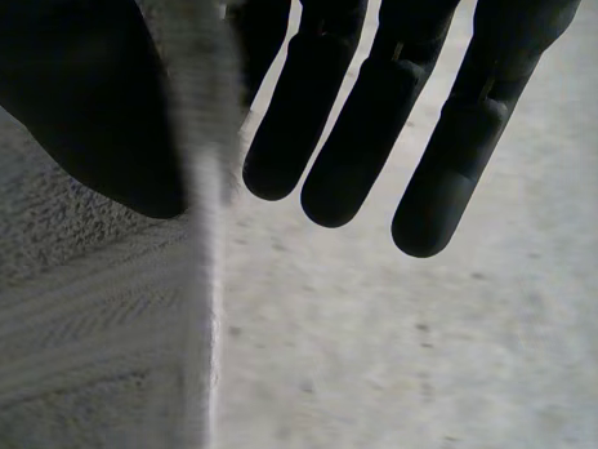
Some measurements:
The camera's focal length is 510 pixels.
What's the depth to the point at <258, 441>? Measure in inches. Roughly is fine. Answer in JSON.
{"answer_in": 21}
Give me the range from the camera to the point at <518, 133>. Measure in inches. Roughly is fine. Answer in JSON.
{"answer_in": 34}
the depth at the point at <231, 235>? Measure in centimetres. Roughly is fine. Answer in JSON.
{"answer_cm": 57}
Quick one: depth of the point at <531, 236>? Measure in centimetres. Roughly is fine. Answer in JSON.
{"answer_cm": 82}
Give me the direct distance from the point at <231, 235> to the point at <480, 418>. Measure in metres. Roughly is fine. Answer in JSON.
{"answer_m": 0.43}
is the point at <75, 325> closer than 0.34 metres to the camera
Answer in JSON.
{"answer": false}
